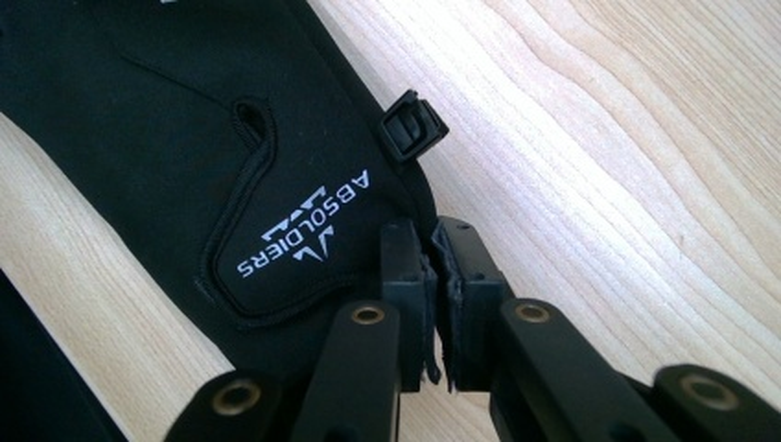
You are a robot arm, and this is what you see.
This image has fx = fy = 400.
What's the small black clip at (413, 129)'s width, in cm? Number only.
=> 1.4
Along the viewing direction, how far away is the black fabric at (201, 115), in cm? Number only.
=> 11.0
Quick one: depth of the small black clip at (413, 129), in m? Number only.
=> 0.095
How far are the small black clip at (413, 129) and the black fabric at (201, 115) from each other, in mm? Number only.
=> 60
